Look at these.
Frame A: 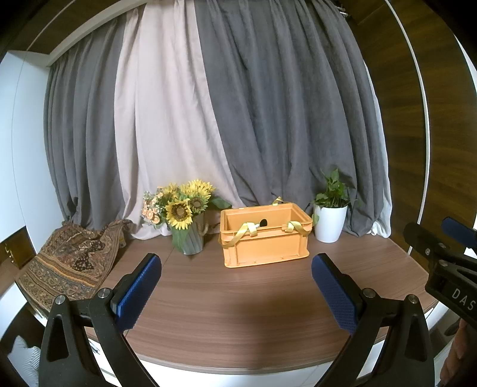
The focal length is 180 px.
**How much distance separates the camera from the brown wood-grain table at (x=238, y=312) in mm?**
roughly 400 millimeters

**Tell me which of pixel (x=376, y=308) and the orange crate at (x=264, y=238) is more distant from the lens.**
the orange crate at (x=264, y=238)

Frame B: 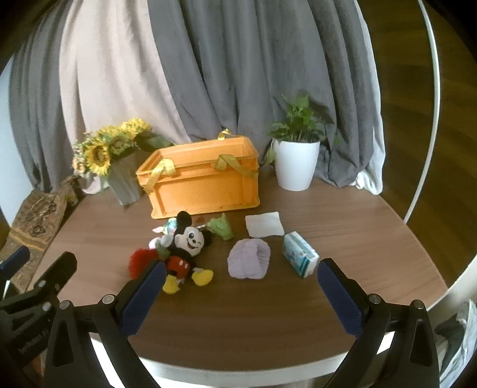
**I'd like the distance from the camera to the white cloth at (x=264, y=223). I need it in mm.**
roughly 414 millimeters

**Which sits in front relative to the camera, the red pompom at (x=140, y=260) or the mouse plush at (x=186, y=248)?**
the red pompom

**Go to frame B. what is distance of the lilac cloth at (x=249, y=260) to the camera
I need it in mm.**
roughly 280 millimeters

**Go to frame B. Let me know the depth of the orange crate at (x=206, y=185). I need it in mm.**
roughly 422 millimeters

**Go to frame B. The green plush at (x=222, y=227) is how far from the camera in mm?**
roughly 362 millimeters

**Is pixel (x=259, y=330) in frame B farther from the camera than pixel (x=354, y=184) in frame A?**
no

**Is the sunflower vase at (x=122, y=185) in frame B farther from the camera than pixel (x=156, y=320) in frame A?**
yes

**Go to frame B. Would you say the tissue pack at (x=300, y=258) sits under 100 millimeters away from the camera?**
no

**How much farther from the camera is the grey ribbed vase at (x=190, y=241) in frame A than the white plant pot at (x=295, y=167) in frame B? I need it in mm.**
165 millimeters

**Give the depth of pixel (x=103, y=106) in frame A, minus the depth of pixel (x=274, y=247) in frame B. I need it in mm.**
239 millimeters

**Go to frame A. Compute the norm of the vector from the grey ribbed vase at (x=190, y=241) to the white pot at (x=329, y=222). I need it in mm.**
roughly 514 millimeters

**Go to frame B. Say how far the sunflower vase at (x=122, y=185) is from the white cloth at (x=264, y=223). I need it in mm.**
roughly 439 millimeters

